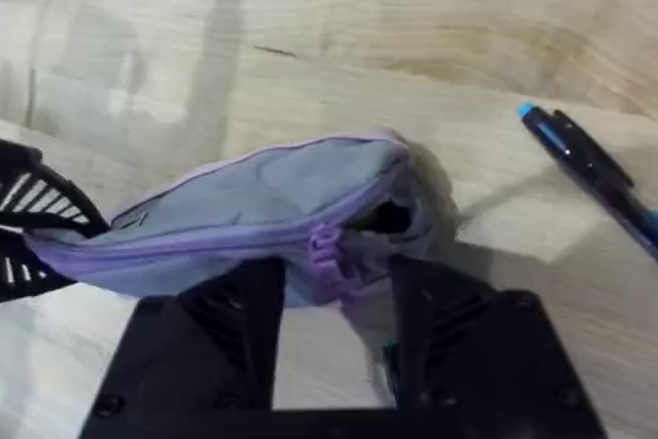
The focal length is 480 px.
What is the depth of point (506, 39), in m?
0.231
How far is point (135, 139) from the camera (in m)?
0.333
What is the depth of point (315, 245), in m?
0.197
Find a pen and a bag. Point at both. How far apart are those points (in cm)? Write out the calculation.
Pen: at (572, 147), depth ≈ 21.4 cm
Bag: at (315, 202), depth ≈ 20.3 cm
Difference in the image plane ≈ 11.6 cm
Depth difference = 21.4 − 20.3 = 1.1 cm
Distance = √(difference in the image plane² + depth difference²) = √(11.6² + 1.1²) = 11.7 cm
